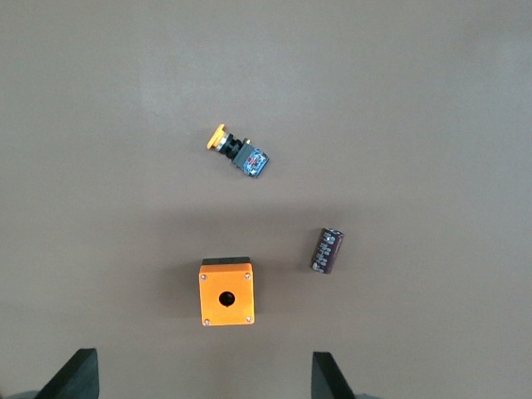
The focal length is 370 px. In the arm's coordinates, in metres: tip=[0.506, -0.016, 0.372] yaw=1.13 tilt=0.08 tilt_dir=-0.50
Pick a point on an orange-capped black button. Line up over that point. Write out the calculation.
Orange-capped black button: at (238, 151)
Spot straight below the gripper: (223, 218)
Error right in the image ≈ 0.022 m
Error up in the image ≈ 0.094 m
Image right, in the arm's axes = (cos(yaw), sin(yaw)) = (cos(1.13), sin(1.13)) = (0.427, 0.904)
Image up, in the arm's axes = (-sin(yaw), cos(yaw)) = (-0.904, 0.427)
Move = error right × image right + error up × image up = 0.022 × (0.427, 0.904) + 0.094 × (-0.904, 0.427) = (-0.076, 0.060) m
New position = tip + move = (0.506, -0.016) + (-0.076, 0.060) = (0.430, 0.044) m
Distance to move = √((-0.076)² + 0.060²) = 0.097 m
Already lined up (within 0.02 m)? 0.097 ≥ 0.02, so no
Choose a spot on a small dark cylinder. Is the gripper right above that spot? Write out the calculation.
Small dark cylinder: at (326, 250)
Spot straight below the gripper: (223, 218)
Error right in the image ≈ 0.146 m
Error up in the image ≈ -0.045 m
Image right, in the arm's axes = (cos(yaw), sin(yaw)) = (cos(1.13), sin(1.13)) = (0.427, 0.904)
Image up, in the arm's axes = (-sin(yaw), cos(yaw)) = (-0.904, 0.427)
Move = error right × image right + error up × image up = 0.146 × (0.427, 0.904) + (-0.045) × (-0.904, 0.427) = (0.103, 0.113) m
New position = tip + move = (0.506, -0.016) + (0.103, 0.113) = (0.609, 0.097) m
Distance to move = √(0.103² + 0.113²) = 0.153 m
Lined up (within 0.02 m)? 0.153 ≥ 0.02, so no
